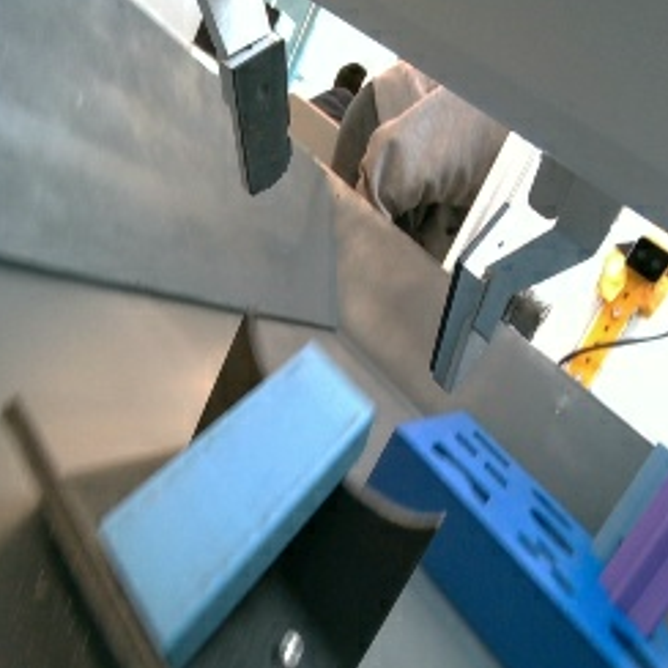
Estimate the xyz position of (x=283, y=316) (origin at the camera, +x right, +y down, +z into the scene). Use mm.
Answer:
(-62, -16, 525)

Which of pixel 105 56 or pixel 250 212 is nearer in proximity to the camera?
pixel 105 56

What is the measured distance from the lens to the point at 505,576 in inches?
10.92

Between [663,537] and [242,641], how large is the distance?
12.65 inches

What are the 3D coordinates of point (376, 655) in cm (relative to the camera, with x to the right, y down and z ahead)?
(2.2, 12.3, 21.6)

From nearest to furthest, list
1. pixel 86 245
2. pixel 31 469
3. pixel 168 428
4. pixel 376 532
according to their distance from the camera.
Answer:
1. pixel 31 469
2. pixel 376 532
3. pixel 168 428
4. pixel 86 245

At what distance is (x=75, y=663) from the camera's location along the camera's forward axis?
132mm

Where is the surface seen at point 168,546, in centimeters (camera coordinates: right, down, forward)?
(-5.3, 5.1, 13.6)

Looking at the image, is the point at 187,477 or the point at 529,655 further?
the point at 529,655

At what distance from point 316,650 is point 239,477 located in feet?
0.25

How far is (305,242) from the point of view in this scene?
1.976ft

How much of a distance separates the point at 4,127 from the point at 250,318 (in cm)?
19.5

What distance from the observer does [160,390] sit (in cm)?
26.5

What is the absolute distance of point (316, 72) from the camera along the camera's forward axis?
366.3cm

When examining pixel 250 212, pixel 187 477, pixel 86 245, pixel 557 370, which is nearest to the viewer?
pixel 187 477

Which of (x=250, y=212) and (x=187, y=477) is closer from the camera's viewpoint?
(x=187, y=477)

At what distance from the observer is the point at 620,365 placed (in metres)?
0.57

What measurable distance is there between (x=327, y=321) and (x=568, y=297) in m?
0.35

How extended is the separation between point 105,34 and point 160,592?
0.35 metres

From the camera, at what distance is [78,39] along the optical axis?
12.68 inches

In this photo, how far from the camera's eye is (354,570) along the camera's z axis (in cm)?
18.4

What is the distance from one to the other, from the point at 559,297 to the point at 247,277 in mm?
445

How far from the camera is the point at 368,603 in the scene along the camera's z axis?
0.596 feet
